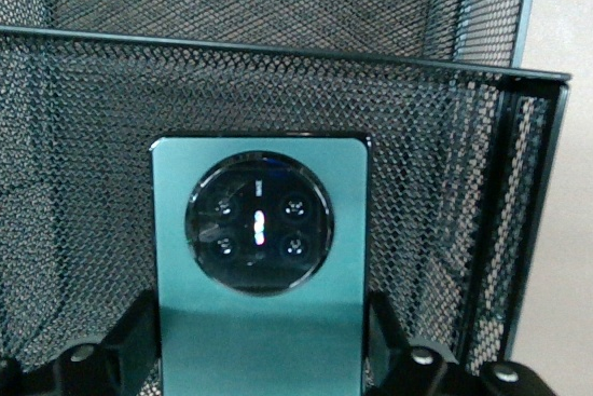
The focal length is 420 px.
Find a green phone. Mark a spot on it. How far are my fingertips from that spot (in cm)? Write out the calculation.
Where the fingertips would meet: at (267, 308), depth ≈ 16.4 cm
Green phone: at (262, 214), depth ≈ 13.2 cm
Ahead = object depth − fingertip depth = 13.2 − 16.4 = -3.2 cm
Right of the fingertips ≈ 0.1 cm
Down from the fingertips ≈ -4.1 cm
Distance = √(ahead² + right² + down²) = √((-3.2)² + 0.1² + (-4.1)²) = 5.2 cm
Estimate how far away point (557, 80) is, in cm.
11.5
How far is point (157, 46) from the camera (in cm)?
12.3
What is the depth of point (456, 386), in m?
0.104
